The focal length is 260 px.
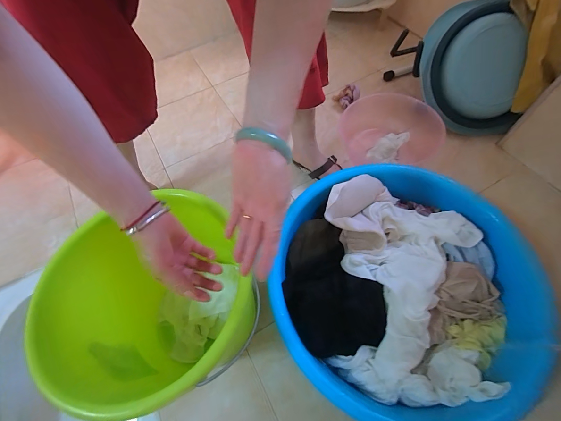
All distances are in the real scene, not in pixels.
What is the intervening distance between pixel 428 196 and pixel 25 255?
1.097m

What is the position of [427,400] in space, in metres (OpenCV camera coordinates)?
(0.239, 0.309, 0.430)

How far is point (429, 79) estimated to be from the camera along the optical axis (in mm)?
812

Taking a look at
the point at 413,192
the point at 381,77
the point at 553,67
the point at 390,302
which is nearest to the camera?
the point at 390,302

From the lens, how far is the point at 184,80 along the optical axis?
109.6cm

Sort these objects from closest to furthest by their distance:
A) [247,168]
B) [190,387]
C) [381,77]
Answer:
[247,168], [190,387], [381,77]

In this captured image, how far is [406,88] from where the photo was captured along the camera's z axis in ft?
3.202

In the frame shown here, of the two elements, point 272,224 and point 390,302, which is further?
point 390,302

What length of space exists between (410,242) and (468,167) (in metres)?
0.495

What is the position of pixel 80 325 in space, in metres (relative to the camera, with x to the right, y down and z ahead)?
(-0.330, 0.190, 0.438)

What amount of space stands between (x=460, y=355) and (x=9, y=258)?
1.127m

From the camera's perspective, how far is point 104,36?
43.3 centimetres

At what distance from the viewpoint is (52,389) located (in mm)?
328

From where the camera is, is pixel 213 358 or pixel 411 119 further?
pixel 411 119

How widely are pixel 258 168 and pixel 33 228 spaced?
2.927 ft

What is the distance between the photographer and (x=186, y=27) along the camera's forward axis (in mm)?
1118

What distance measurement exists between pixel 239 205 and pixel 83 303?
1.194ft

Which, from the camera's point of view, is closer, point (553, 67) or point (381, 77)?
point (553, 67)

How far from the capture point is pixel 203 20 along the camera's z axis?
3.697ft

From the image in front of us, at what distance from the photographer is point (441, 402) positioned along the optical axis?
0.430 meters

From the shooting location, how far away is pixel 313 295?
1.639 ft

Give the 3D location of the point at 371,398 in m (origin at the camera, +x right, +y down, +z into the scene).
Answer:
(0.150, 0.309, 0.437)

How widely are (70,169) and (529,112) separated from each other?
1.033 meters
